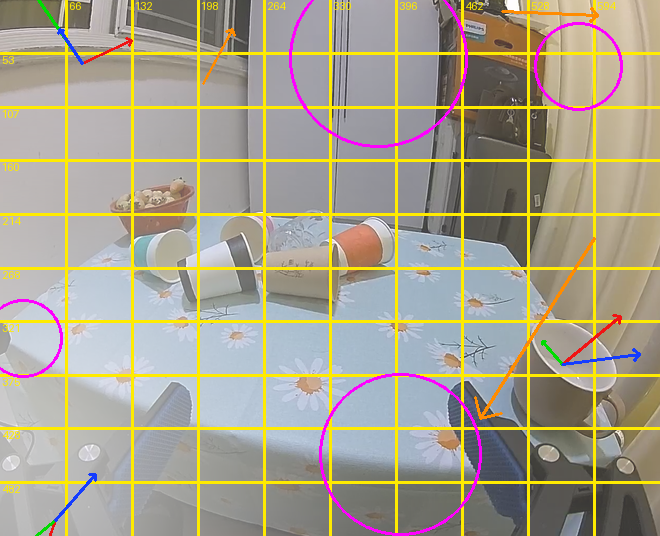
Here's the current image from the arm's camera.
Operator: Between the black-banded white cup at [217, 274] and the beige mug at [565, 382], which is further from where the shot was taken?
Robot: the black-banded white cup
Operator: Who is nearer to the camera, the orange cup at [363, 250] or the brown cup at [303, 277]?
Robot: the brown cup
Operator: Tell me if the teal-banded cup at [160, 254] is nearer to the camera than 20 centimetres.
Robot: no
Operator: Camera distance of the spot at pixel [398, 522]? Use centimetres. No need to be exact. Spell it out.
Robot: twenty-four centimetres
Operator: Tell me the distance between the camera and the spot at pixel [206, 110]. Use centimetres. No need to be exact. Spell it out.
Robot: one hundred twenty-eight centimetres
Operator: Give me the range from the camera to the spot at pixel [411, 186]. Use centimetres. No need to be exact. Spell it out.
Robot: one hundred sixty-eight centimetres
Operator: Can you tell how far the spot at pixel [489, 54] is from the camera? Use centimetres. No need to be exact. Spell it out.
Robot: one hundred five centimetres
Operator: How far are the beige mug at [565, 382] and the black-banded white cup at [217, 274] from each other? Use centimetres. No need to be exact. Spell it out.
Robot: thirty-seven centimetres
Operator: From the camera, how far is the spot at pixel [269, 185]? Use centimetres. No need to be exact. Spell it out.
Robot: one hundred eighty-two centimetres
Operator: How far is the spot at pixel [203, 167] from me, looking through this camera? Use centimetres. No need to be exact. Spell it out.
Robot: one hundred thirty-six centimetres
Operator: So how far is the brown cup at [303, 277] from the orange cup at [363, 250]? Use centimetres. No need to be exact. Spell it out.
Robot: eleven centimetres
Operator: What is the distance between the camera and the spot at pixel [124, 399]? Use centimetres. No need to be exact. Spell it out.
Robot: twenty-three centimetres
